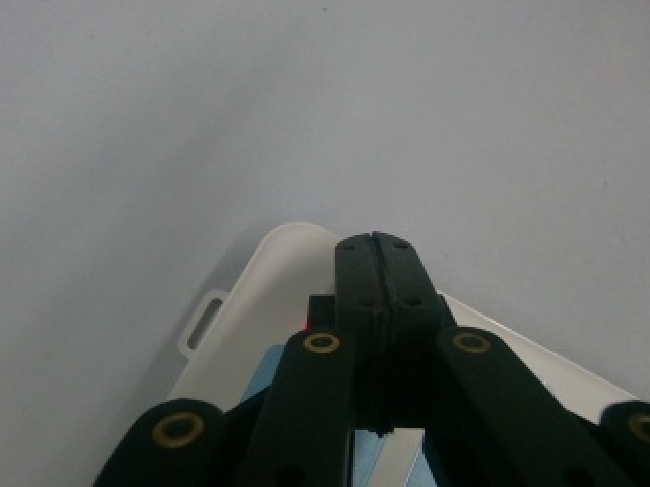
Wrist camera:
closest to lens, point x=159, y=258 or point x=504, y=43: Point x=159, y=258
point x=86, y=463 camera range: 12.3 cm
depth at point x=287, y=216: 14.8 cm
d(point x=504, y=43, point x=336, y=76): 7.3 cm
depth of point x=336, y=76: 16.4 cm
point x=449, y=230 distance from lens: 15.3 cm
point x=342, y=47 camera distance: 16.8 cm
